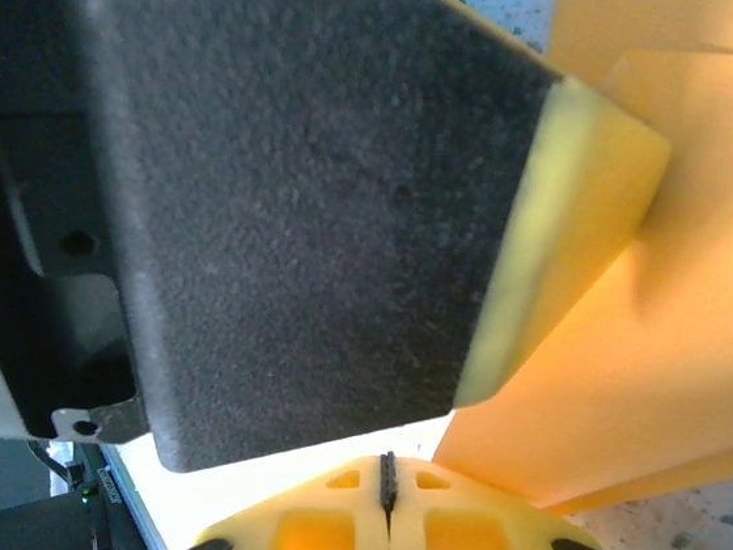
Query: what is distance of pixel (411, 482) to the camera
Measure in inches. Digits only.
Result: 3.1
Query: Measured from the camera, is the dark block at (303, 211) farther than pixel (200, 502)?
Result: no
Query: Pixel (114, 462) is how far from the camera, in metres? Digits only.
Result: 0.348
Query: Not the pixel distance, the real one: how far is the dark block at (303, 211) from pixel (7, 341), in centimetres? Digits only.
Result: 3.8
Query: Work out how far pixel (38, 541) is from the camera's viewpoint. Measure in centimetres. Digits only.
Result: 30.9
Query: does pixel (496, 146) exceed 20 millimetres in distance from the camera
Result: yes
